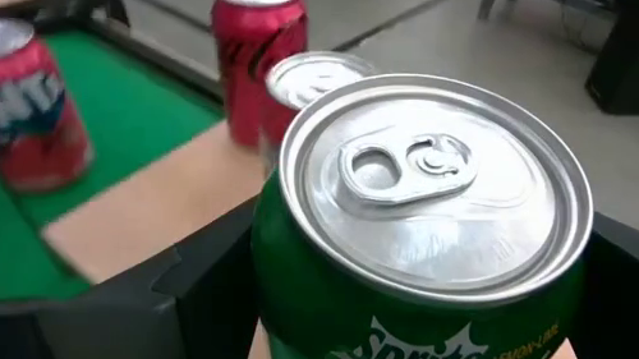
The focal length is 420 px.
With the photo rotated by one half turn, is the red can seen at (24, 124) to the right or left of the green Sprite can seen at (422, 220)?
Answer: right
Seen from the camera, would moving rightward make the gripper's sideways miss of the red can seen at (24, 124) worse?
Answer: yes
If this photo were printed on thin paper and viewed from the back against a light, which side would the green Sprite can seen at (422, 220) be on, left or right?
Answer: left
